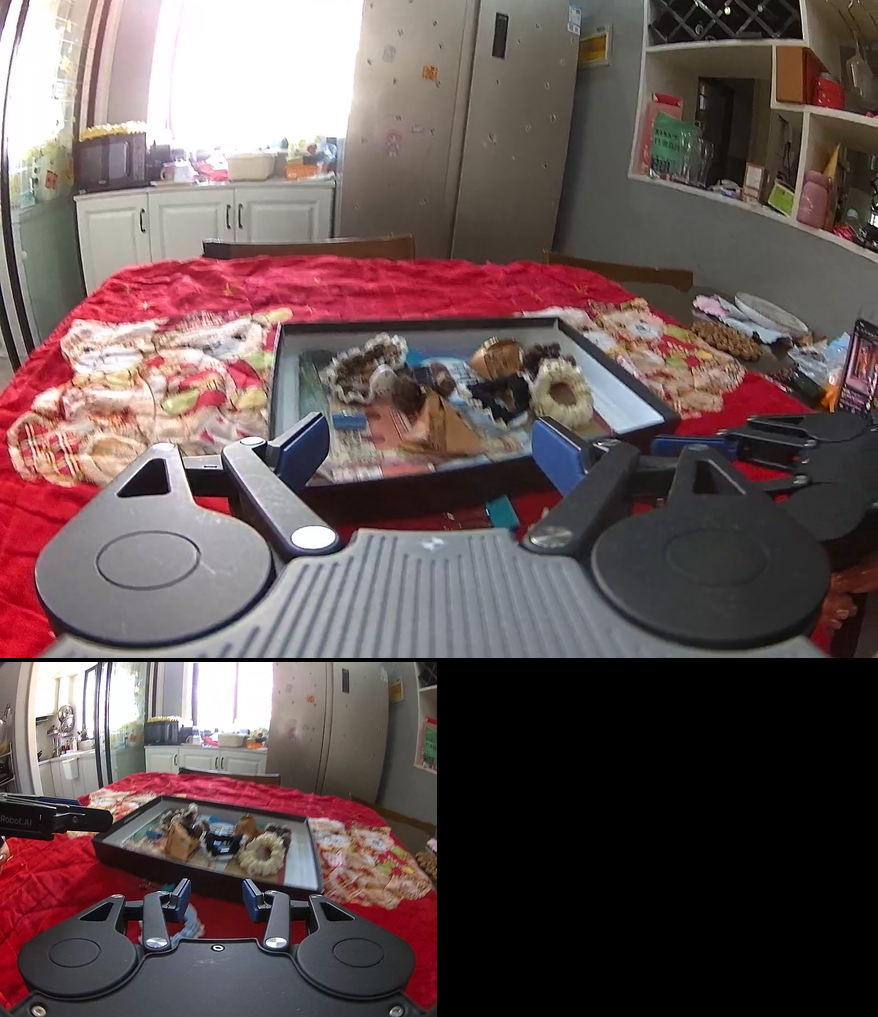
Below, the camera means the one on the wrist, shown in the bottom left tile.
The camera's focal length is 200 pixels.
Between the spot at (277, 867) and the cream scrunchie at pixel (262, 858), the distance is 0.031 m.
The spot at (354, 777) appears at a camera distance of 1.208 m.
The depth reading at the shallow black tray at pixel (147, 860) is 0.241 m.
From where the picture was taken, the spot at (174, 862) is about 0.230 m away.
